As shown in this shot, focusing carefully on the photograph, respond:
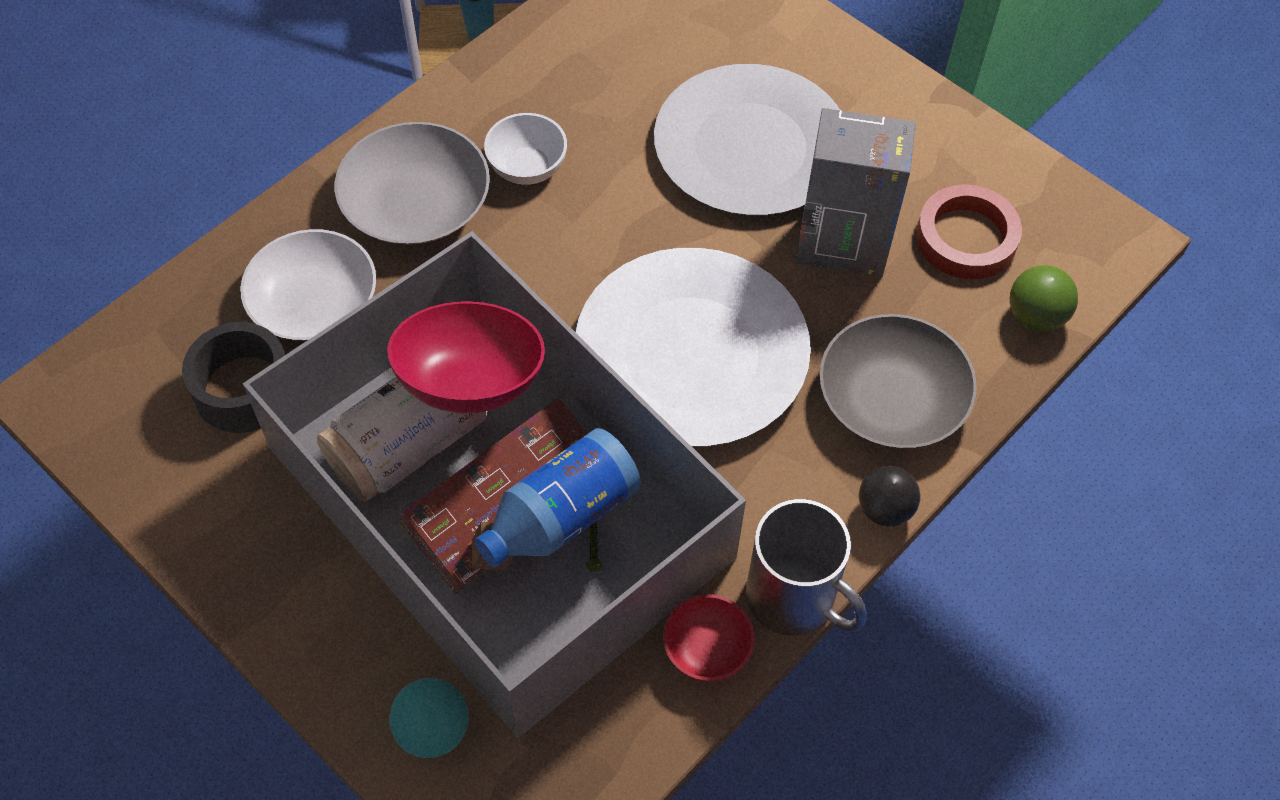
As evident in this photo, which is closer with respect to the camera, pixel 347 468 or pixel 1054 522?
pixel 347 468

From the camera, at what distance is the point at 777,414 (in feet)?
4.712

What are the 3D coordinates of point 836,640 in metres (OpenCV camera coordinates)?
(0.273, 0.334, 2.074)

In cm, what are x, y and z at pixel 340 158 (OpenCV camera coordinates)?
(-32.5, -26.2, 161.8)

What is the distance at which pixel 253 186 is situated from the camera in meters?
2.467

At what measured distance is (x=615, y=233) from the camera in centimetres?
157.2

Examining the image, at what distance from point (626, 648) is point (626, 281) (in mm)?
390

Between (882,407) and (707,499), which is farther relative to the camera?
(882,407)

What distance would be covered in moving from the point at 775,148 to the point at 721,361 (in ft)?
0.928

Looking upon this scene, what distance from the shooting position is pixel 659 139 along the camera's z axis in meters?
1.615

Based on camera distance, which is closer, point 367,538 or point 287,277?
point 367,538

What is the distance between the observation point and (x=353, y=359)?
142.3cm

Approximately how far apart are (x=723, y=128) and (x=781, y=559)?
519 mm

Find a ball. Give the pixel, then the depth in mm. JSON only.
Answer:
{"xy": [889, 496], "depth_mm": 1358}

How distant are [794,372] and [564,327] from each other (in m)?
0.245

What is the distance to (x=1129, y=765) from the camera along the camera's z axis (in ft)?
6.527

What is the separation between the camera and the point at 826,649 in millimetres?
2067

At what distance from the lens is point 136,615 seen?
2.080m
